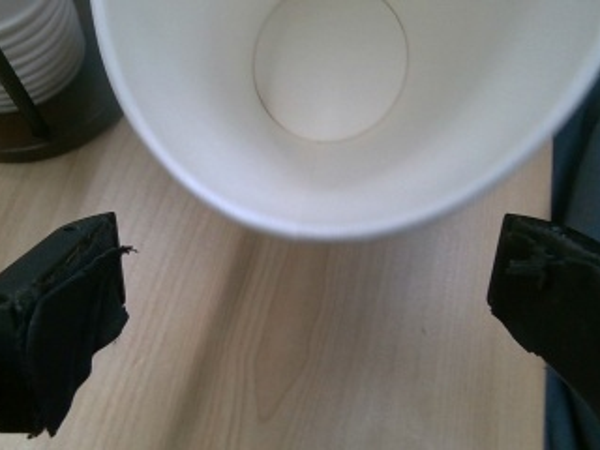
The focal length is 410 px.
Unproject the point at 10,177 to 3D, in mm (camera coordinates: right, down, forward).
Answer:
(-136, -23, 179)

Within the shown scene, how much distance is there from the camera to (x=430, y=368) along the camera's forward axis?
0.635ft

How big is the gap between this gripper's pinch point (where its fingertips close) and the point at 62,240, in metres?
0.059

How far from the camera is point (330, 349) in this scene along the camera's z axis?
18.6cm

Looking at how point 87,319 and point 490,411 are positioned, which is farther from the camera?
point 490,411

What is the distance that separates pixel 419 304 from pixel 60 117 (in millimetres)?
194

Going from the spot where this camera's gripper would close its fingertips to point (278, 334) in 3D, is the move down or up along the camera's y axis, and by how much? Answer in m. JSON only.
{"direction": "down", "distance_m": 0.047}

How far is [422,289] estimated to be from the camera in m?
0.206

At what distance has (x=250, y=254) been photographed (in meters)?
0.193

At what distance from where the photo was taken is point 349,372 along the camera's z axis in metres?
0.184

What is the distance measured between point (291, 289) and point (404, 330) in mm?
57

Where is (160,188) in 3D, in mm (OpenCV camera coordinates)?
(-68, -18, 194)

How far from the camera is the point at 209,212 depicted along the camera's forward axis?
195 mm

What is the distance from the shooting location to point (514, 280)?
0.089 m

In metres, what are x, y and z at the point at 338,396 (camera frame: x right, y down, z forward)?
(0.016, 0.075, 0.180)

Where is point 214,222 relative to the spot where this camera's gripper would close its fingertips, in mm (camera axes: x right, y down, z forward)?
(-41, -3, 82)

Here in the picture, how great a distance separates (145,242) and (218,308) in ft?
0.150

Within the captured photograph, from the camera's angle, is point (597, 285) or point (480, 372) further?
point (480, 372)

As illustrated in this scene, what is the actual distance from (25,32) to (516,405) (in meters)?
0.266

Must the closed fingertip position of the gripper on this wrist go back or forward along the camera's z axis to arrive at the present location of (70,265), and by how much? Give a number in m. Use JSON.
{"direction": "back", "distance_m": 0.042}

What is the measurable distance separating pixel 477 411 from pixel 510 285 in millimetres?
130

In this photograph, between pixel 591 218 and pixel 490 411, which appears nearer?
pixel 490 411

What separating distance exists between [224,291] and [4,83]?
120 mm

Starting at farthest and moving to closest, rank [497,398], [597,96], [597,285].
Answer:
[597,96] → [497,398] → [597,285]

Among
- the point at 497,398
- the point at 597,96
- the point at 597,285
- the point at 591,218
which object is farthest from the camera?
the point at 597,96

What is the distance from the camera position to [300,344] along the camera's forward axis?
0.603 feet

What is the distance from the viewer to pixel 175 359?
16.9 centimetres
